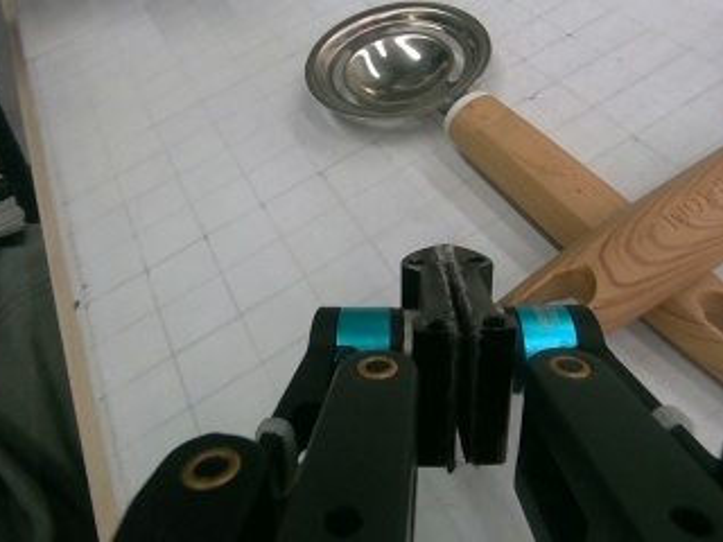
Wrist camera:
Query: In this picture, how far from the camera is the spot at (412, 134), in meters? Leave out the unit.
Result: 0.185
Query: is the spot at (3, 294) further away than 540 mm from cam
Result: Nope.
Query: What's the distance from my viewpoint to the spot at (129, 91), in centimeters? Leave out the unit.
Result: 24.9
